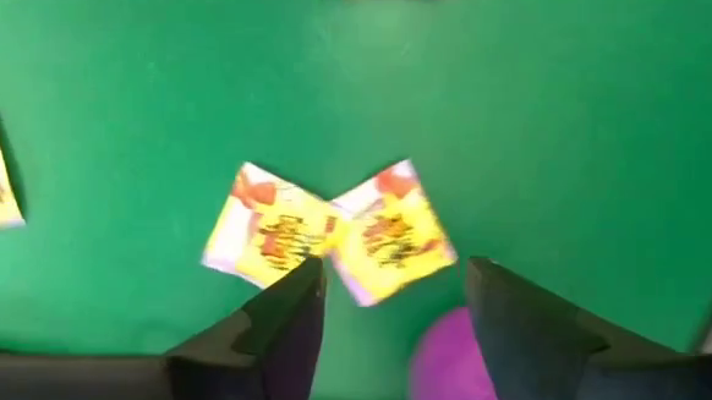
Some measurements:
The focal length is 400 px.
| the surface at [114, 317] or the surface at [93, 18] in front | the surface at [93, 18] |
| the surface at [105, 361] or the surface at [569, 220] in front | the surface at [105, 361] |
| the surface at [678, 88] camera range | 28 centimetres |
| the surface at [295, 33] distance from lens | 25 centimetres |
